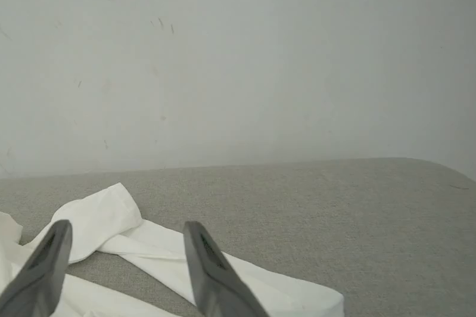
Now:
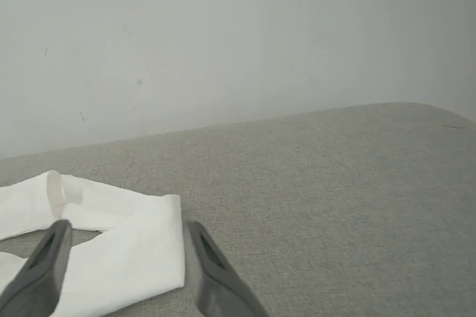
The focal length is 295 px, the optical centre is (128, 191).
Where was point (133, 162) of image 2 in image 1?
[154, 194]
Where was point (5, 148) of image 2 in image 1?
[29, 166]
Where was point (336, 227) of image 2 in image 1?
[341, 275]
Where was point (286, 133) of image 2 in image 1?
[299, 179]
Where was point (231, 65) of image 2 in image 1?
[250, 110]
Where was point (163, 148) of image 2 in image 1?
[182, 183]
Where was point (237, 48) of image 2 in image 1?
[256, 95]
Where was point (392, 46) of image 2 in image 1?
[403, 104]
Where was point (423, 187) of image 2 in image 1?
[425, 245]
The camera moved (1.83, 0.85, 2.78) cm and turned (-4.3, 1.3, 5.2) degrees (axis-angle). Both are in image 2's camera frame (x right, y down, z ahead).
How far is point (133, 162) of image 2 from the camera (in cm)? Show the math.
In image 1: (154, 194)
Lens distortion: small
With the camera's turn undone = (154, 194) rotated by (4.3, -1.3, -5.2) degrees = (146, 170)
Shift in x = 146 − 133 = 13 px
Pixels from centre = 146 − 128 = 18 px
Depth = (focal length × move right − pixels from centre × move ahead) / shift = (295 × 1.83 − 18 × 2.78) / 13 = (539.85 − 50.04) / 13 = 489.81 / 13 = 37.7 cm
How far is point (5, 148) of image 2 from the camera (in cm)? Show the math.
In image 1: (29, 166)
Lens distortion: small
With the camera's turn undone = (29, 166) rotated by (4.3, -1.3, -5.2) degrees = (18, 153)
Shift in x = 18 − 5 = 13 px
Pixels from centre = 18 − 128 = -110 px
Depth = (focal length × move right − pixels from centre × move ahead) / shift = (295 × 1.83 − (-110) × 2.78) / 13 = (539.85 − (-305.8)) / 13 = 845.65 / 13 = 65.0 cm
